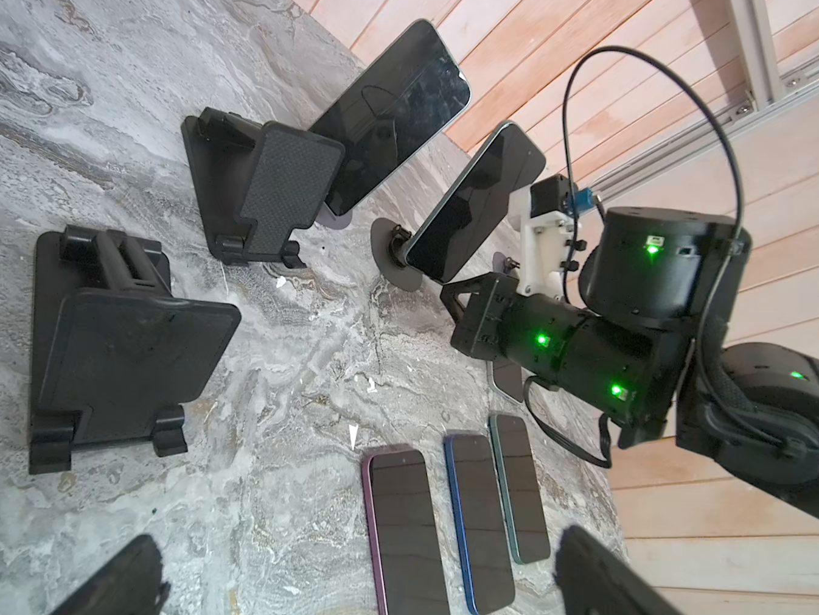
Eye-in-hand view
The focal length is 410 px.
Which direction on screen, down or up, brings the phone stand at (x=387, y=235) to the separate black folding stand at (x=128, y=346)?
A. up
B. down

B. down

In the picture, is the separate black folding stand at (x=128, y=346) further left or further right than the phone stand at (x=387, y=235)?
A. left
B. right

A. left

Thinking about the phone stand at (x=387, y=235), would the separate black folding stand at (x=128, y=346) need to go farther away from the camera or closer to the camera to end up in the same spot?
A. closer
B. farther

B. farther

